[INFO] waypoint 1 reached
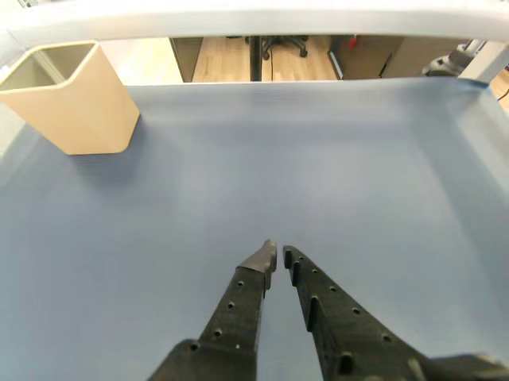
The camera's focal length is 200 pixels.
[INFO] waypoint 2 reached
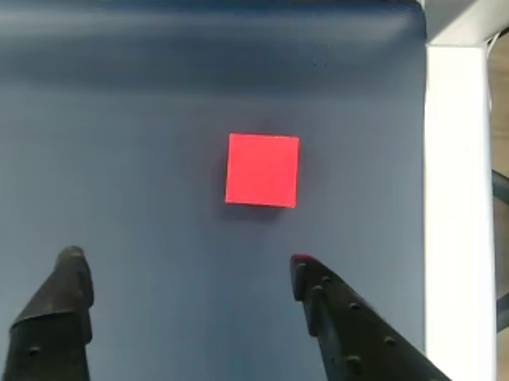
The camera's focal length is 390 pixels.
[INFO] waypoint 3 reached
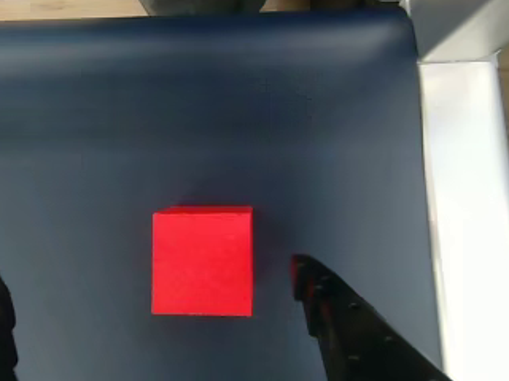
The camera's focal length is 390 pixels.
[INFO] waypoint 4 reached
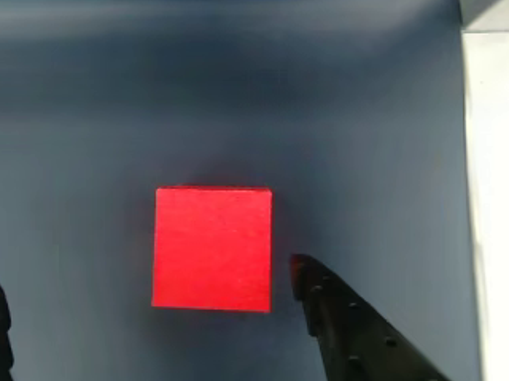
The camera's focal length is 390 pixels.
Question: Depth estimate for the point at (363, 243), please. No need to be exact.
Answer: The distance from the camera to the point at (363, 243) is 18 cm.

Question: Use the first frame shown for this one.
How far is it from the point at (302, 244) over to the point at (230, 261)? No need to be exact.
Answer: The distance of the point at (302, 244) from the point at (230, 261) is about 9 cm.

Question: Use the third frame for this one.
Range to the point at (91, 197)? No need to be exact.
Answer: As far as I can tell, the point at (91, 197) is 18 cm from the camera.

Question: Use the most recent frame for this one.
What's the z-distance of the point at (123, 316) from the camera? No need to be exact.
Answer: The distance between the camera and the point at (123, 316) comes out to 18 cm.

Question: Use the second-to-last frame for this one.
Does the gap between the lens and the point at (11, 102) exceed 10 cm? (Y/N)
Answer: Y

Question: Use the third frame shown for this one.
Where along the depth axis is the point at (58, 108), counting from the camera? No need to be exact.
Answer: Relative to the camera, the point at (58, 108) sits at a depth of 18 cm.

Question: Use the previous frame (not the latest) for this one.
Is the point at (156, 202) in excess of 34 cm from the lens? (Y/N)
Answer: N

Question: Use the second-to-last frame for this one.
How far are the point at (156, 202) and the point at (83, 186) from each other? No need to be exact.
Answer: Taking depth into account, the point at (156, 202) and the point at (83, 186) are 4 cm apart.

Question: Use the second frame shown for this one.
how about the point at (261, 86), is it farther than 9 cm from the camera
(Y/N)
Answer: Y

